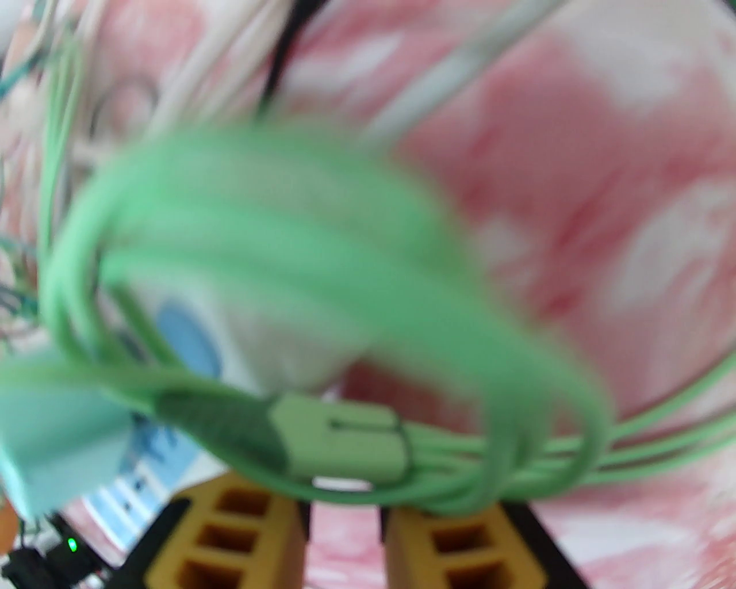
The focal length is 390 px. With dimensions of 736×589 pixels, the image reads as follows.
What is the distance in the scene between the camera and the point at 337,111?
0.084 m

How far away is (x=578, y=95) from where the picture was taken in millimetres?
62

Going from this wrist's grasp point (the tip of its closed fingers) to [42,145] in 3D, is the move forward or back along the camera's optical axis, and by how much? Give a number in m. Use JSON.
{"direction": "forward", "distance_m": 0.059}

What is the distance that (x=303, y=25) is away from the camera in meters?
0.080

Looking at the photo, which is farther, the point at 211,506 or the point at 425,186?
the point at 425,186

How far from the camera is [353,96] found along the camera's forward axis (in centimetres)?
8.2

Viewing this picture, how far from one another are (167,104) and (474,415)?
0.126m

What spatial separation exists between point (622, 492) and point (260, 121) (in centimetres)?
14.2

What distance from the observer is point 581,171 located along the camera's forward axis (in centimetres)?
6.6

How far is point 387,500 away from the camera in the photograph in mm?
61

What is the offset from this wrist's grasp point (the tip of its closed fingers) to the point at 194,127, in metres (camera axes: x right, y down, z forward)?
(-0.047, -0.094, 0.011)

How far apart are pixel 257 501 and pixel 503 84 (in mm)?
100

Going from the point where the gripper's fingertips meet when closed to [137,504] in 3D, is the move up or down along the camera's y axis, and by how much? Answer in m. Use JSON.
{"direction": "down", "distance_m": 0.030}

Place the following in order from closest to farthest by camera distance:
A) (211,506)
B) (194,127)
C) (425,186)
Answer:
(211,506) < (425,186) < (194,127)

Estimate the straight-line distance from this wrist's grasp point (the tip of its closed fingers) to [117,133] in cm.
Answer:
13.9

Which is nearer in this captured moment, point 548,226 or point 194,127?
point 548,226

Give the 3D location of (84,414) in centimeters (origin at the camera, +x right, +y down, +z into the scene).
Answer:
(-5.1, 2.7, 5.8)

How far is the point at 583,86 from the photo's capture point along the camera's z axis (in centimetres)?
6.1

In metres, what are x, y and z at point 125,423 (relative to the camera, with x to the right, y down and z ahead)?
(-0.046, 0.030, 0.066)

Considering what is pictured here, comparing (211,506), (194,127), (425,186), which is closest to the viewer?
(211,506)

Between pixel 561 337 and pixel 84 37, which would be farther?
pixel 84 37

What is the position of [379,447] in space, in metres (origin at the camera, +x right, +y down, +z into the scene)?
(0.006, 0.030, 0.063)

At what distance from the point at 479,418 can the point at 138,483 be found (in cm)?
10.5

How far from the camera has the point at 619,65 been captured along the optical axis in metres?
0.056

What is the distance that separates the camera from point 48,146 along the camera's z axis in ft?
0.320

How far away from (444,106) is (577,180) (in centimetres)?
3.3
